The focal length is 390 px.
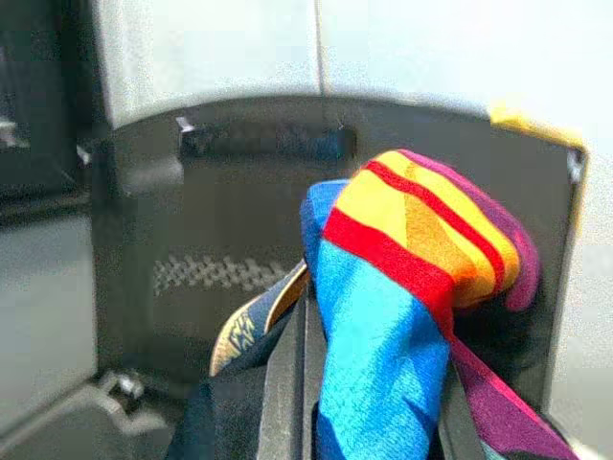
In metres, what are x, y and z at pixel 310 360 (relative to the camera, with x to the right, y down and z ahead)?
(0.001, 0.025, 0.071)

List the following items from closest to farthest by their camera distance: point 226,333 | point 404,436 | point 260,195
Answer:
point 404,436, point 226,333, point 260,195

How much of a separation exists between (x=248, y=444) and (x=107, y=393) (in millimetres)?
471

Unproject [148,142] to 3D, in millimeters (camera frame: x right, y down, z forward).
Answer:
(-154, -81, 378)

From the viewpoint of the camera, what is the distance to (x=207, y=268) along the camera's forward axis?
0.374m

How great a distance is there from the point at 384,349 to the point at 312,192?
0.049 m

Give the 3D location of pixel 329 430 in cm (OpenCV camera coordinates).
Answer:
(0.4, 3.3, 6.2)

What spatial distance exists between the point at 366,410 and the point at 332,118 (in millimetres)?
253

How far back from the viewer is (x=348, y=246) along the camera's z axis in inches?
2.91

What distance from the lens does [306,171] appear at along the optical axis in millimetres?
306

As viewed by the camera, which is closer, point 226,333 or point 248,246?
point 226,333

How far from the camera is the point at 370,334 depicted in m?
0.065

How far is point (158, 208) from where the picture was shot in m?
0.387

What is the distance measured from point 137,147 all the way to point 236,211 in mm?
130

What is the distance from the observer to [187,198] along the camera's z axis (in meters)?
0.369

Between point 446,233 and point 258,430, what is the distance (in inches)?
1.96

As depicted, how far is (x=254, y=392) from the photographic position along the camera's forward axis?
0.067 meters

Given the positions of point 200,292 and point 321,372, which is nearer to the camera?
point 321,372

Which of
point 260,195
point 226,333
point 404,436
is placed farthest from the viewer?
point 260,195

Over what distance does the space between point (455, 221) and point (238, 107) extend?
0.277 meters

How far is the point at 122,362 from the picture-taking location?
1.415 feet

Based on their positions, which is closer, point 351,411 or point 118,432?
point 351,411

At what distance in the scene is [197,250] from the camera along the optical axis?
37.5 centimetres
